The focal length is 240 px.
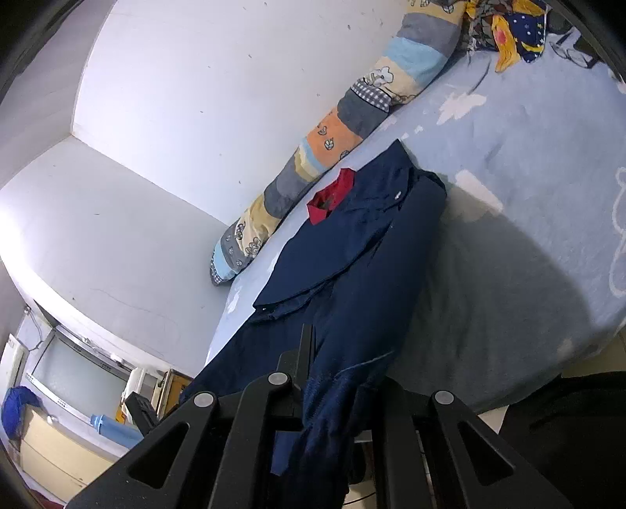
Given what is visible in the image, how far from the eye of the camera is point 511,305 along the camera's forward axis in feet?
0.50

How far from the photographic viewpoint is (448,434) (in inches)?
1.99

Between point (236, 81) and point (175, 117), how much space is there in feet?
1.46

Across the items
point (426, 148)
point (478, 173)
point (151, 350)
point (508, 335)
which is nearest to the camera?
point (508, 335)

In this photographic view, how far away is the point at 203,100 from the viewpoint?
102.9 centimetres

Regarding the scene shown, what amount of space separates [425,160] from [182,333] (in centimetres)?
123.1

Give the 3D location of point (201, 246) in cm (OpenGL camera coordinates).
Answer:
(-77.8, 14.0, -146.1)

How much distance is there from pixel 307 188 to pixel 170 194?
1.21 metres

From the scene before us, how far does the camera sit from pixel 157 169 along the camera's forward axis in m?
1.30

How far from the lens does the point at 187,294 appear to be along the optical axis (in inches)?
47.26

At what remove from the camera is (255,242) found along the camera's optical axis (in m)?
1.09

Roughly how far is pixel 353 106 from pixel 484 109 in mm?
514

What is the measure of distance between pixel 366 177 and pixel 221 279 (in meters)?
1.05

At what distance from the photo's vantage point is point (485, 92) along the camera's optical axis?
0.28m

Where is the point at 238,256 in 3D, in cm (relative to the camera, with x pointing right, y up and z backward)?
(-40.6, 5.5, -116.0)

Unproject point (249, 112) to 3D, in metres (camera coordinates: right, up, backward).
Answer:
(-0.401, 0.888, -1.139)

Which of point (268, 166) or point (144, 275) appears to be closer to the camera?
point (144, 275)

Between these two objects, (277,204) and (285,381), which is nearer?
(285,381)

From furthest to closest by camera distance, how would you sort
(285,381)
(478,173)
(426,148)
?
(426,148), (478,173), (285,381)

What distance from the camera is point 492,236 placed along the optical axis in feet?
0.64

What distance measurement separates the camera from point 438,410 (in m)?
0.06

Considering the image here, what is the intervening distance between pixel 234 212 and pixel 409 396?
1.77m

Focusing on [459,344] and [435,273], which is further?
[435,273]
